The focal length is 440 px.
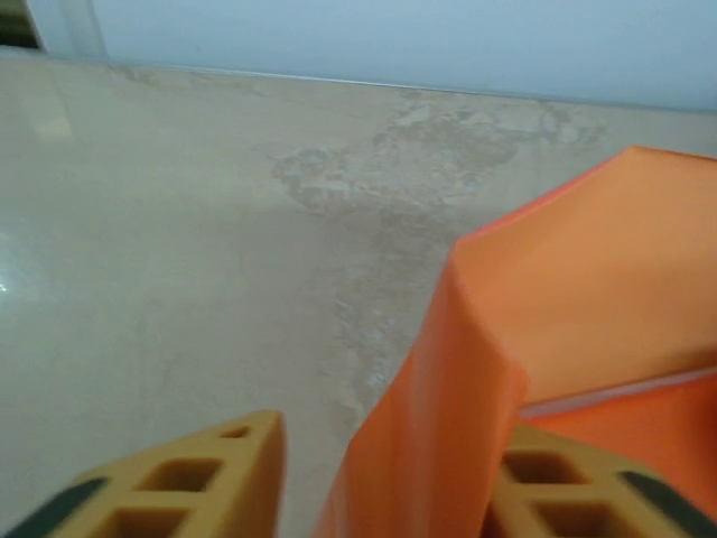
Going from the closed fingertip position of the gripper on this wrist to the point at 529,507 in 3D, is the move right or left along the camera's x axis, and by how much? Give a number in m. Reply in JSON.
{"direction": "right", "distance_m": 0.022}

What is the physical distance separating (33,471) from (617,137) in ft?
1.949

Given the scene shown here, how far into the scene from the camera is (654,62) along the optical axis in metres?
0.583

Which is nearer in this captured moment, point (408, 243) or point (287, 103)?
point (408, 243)

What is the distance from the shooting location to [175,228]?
0.315 metres

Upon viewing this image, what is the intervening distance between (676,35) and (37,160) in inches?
28.65

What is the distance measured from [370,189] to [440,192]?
0.211 ft

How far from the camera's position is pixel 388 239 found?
1.123ft

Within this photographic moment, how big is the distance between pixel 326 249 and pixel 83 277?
162mm

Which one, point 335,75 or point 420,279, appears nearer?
point 420,279

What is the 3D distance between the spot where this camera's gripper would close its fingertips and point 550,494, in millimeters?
44

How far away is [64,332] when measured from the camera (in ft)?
0.838

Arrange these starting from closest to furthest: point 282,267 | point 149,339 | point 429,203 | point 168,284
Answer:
point 149,339, point 168,284, point 282,267, point 429,203

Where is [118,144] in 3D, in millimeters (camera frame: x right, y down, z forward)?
(-194, -101, 357)

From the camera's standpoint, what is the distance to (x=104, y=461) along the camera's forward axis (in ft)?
0.718

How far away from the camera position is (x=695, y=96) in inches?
25.15

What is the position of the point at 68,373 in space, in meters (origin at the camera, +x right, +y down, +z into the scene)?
(-0.159, 0.060, 0.242)

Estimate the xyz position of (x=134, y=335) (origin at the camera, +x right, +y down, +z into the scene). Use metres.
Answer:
(-0.132, 0.042, 0.261)

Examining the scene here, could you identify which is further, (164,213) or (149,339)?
(164,213)

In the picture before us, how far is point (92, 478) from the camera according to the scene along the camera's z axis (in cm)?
6.5

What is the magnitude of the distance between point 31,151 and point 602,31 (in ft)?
2.068

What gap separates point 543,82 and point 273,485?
64.0 cm

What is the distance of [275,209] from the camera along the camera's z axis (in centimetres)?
34.2

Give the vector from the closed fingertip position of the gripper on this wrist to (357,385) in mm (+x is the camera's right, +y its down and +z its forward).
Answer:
(2, 38, 172)

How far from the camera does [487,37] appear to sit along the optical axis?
527 mm

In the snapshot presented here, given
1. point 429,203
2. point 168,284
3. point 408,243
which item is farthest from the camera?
point 429,203

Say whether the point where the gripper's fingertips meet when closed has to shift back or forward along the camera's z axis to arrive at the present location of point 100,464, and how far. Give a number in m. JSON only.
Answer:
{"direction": "forward", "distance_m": 0.124}
